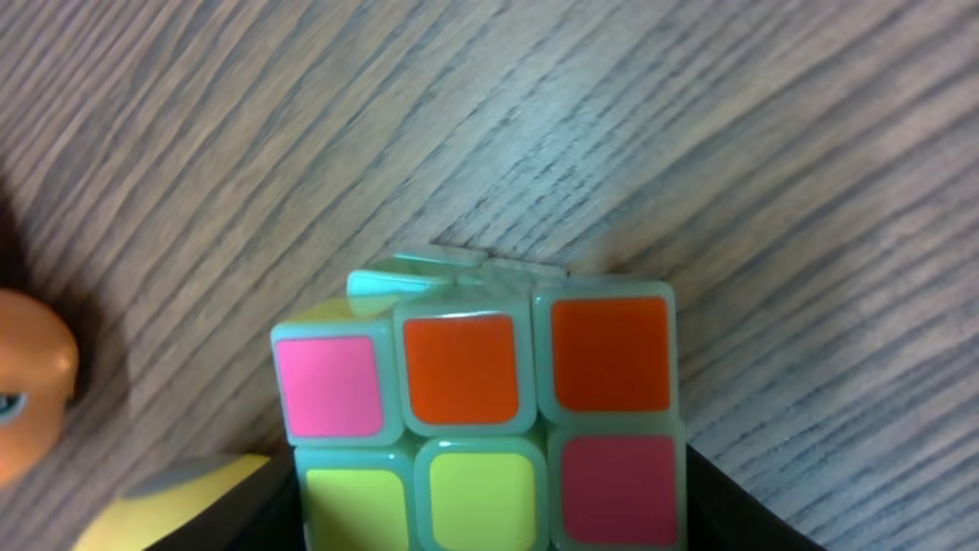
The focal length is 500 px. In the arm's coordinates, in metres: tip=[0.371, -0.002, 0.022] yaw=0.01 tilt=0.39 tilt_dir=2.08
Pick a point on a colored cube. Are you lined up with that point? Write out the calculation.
Colored cube: pixel (481, 475)
Going straight down, the gripper lands at: (484, 455)
Error right in the picture ≈ 0.004 m
Error up in the picture ≈ 0.009 m (measured in the arm's xy plane; from this camera angle, the point appears below the landing spot)
Picture right, in the arm's axes = (cos(yaw), sin(yaw)) = (cos(0.01), sin(0.01)) = (1.000, 0.010)
Picture up, in the arm's axes = (-sin(yaw), cos(yaw)) = (-0.010, 1.000)
Move = error right * picture right + error up * picture up = 0.004 * (1.000, 0.010) + 0.009 * (-0.010, 1.000) = (0.004, 0.009) m
New position = tip + move = (0.371, -0.002) + (0.004, 0.009) = (0.375, 0.007) m
Distance to move = sqrt(0.004^2 + 0.009^2) = 0.010 m
Lined up (within 0.02 m)? 0.010 < 0.02, so yes
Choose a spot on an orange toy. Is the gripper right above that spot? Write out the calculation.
Orange toy: pixel (39, 349)
Going straight down, the gripper lands at: (484, 455)
Error right in the picture ≈ -0.125 m
Error up in the picture ≈ 0.010 m
Picture right, in the arm's axes = (cos(yaw), sin(yaw)) = (cos(0.01), sin(0.01)) = (1.000, 0.010)
Picture up, in the arm's axes = (-sin(yaw), cos(yaw)) = (-0.010, 1.000)
Move = error right * picture right + error up * picture up = -0.125 * (1.000, 0.010) + 0.010 * (-0.010, 1.000) = (-0.125, 0.009) m
New position = tip + move = (0.371, -0.002) + (-0.125, 0.009) = (0.246, 0.007) m
Distance to move = sqrt((-0.125)^2 + 0.009^2) = 0.125 m
Lined up (within 0.02 m)? 0.125 >= 0.02, so no
